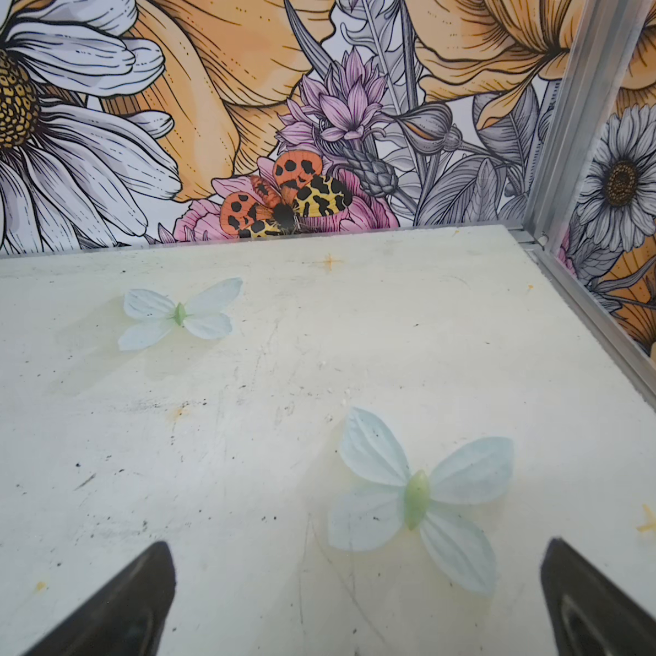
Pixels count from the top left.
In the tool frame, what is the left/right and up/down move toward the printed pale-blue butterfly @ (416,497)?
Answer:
3.5 cm to the right, 7.2 cm down
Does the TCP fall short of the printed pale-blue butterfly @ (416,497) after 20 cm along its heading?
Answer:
No
